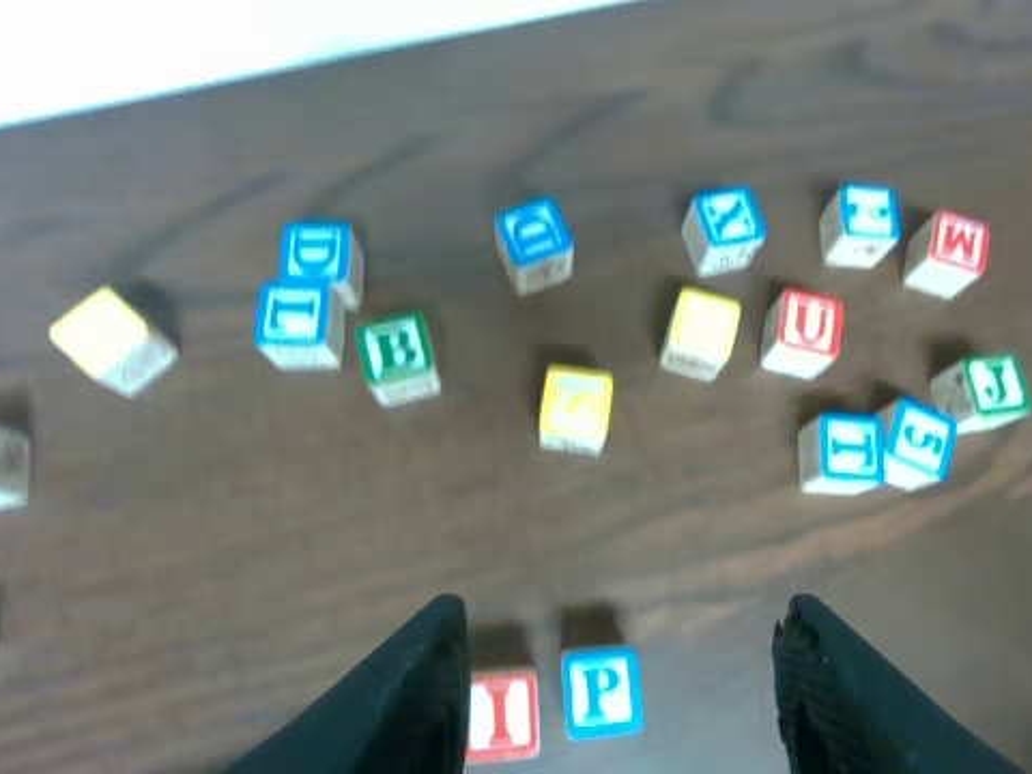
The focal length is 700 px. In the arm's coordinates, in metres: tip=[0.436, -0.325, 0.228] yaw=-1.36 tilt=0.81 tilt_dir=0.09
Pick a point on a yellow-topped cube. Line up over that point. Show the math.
Yellow-topped cube: at (577, 398)
Going straight down, the gripper lands at: (544, 639)
Gap right in the picture ≈ 0.008 m
Gap up in the picture ≈ 0.101 m
Picture right, in the arm's axes = (cos(yaw), sin(yaw)) = (cos(-1.36), sin(-1.36)) = (0.209, -0.978)
Picture up, in the arm's axes = (-sin(yaw), cos(yaw)) = (0.978, 0.209)
Move = gap right · picture right + gap up · picture up = 0.008 · (0.209, -0.978) + 0.101 · (0.978, 0.209) = (0.100, 0.013) m
Goal = tip + move = (0.436, -0.325) + (0.100, 0.013) = (0.536, -0.312) m
Distance to move = √(0.100² + 0.013²) = 0.101 m
Lined up before moving (within 0.02 m)? 0.101 ≥ 0.02, so no
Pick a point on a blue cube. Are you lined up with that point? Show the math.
Blue cube: at (600, 674)
Going straight down, the gripper lands at: (544, 639)
Gap right in the picture ≈ 0.022 m
Gap up in the picture ≈ -0.013 m
Picture right, in the arm's axes = (cos(yaw), sin(yaw)) = (cos(-1.36), sin(-1.36)) = (0.209, -0.978)
Picture up, in the arm's axes = (-sin(yaw), cos(yaw)) = (0.978, 0.209)
Move = gap right · picture right + gap up · picture up = 0.022 · (0.209, -0.978) + (-0.013) · (0.978, 0.209) = (-0.008, -0.024) m
Goal = tip + move = (0.436, -0.325) + (-0.008, -0.024) = (0.428, -0.349) m
Distance to move = √((-0.008)² + (-0.024)²) = 0.025 m
Lined up (within 0.02 m)? 0.025 ≥ 0.02, so no
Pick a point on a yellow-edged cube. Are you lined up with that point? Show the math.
Yellow-edged cube: at (123, 353)
Going straight down, the gripper lands at: (544, 639)
Gap right in the picture ≈ -0.186 m
Gap up in the picture ≈ 0.112 m
Picture right, in the arm's axes = (cos(yaw), sin(yaw)) = (cos(-1.36), sin(-1.36)) = (0.209, -0.978)
Picture up, in the arm's axes = (-sin(yaw), cos(yaw)) = (0.978, 0.209)
Move = gap right · picture right + gap up · picture up = -0.186 · (0.209, -0.978) + 0.112 · (0.978, 0.209) = (0.071, 0.205) m
Goal = tip + move = (0.436, -0.325) + (0.071, 0.205) = (0.507, -0.120) m
Distance to move = √(0.071² + 0.205²) = 0.217 m
Lined up (within 0.02 m)? 0.217 ≥ 0.02, so no
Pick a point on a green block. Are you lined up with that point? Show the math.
Green block: at (394, 336)
Going straight down, the gripper lands at: (544, 639)
Gap right in the picture ≈ -0.073 m
Gap up in the picture ≈ 0.126 m
Picture right, in the arm's axes = (cos(yaw), sin(yaw)) = (cos(-1.36), sin(-1.36)) = (0.209, -0.978)
Picture up, in the arm's axes = (-sin(yaw), cos(yaw)) = (0.978, 0.209)
Move = gap right · picture right + gap up · picture up = -0.073 · (0.209, -0.978) + 0.126 · (0.978, 0.209) = (0.108, 0.098) m
Goal = tip + move = (0.436, -0.325) + (0.108, 0.098) = (0.544, -0.227) m
Distance to move = √(0.108² + 0.098²) = 0.146 m
Lined up (within 0.02 m)? 0.146 ≥ 0.02, so no
